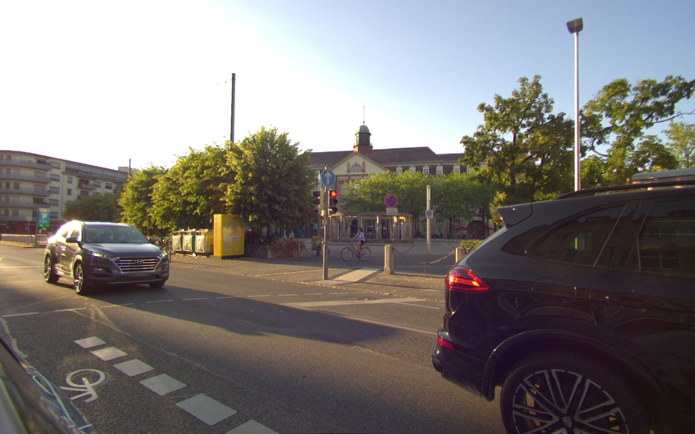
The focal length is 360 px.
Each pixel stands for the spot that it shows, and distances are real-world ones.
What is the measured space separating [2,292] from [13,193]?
90107 millimetres

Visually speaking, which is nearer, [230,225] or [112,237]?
[112,237]

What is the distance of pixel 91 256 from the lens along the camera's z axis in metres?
8.20

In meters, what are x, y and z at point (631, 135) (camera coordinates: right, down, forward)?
(15.66, -4.23, 19.54)

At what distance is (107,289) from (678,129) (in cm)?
3525

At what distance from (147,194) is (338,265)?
2437 centimetres

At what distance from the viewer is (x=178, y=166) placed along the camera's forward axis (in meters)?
24.7

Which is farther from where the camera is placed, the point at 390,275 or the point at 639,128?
the point at 639,128

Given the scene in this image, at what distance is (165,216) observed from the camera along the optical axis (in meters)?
27.5

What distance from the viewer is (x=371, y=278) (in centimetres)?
1258

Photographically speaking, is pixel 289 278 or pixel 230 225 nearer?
pixel 289 278

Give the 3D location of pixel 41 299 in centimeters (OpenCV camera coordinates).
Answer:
(-629, 170, 756)

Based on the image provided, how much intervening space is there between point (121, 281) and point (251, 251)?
40.6 ft

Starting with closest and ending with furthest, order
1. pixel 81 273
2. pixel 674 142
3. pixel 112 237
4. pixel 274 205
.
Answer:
1. pixel 81 273
2. pixel 112 237
3. pixel 274 205
4. pixel 674 142

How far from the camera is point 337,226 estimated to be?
4834 cm

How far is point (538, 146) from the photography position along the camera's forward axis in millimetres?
13619

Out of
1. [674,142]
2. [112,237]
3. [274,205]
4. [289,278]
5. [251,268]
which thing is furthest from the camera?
[674,142]

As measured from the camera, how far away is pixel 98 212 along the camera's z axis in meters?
56.4

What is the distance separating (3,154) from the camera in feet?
249

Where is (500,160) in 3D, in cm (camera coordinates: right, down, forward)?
(683, -234, 1561)

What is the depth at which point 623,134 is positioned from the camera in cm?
1953

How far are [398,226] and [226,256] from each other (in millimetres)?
25175

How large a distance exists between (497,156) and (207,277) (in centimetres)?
1285
